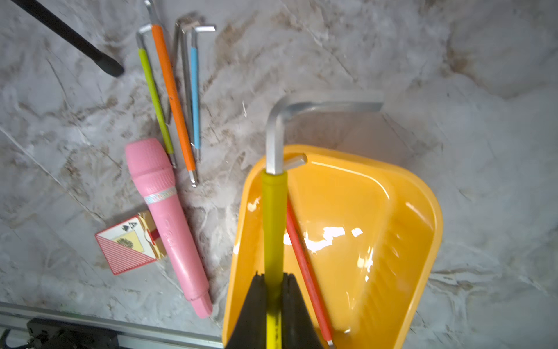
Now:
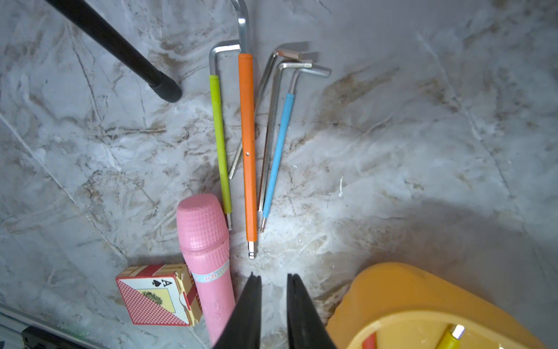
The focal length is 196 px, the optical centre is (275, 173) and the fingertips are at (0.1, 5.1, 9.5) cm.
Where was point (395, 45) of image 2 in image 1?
out of view
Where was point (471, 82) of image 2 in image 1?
[303, 7]
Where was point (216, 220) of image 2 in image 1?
[154, 150]
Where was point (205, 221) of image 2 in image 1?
[144, 150]
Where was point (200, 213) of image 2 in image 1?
[139, 144]
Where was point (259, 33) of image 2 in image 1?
[165, 13]
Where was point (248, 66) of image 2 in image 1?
[159, 33]
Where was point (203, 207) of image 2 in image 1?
[142, 140]
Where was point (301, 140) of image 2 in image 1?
[209, 81]
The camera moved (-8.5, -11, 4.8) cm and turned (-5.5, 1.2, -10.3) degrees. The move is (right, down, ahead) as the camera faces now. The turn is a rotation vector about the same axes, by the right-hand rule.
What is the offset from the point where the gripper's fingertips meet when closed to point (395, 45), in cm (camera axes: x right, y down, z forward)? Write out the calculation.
Match in image 1: out of view, so can't triangulate
Depth by eye ~ 14.4 cm
Right of the camera ~ 8.9 cm
Down from the camera ~ -8.8 cm
Offset = (right, down, depth) - fingertips = (8.9, -8.8, 14.4) - (0.1, 5.1, 9.5) = (8.8, -13.9, 4.9) cm
Between the fingers? no
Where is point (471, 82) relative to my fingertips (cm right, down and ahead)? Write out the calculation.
Match in image 1: (303, 7)
Lens distortion: small
Corrected for the turn = (303, 7) rotated by (5.5, -1.2, 10.3) degrees = (335, -19)
Parallax in x = 335 - 471 = -136 px
Pixels from centre = 335 - 275 = 60 px
Depth = (focal length * move right - pixels from centre * move ahead) / parallax = (196 * (-8.5) - 60 * 4.8) / (-136) = (-1666 - 288) / (-136) = -1954 / (-136) = 14.4 cm
Right of the camera ~ 14.5 cm
Down from the camera ~ -6.3 cm
Offset = (right, down, depth) - fingertips = (14.5, -6.3, 14.4) - (0.1, 5.1, 9.5) = (14.4, -11.4, 4.9) cm
Between the fingers? no
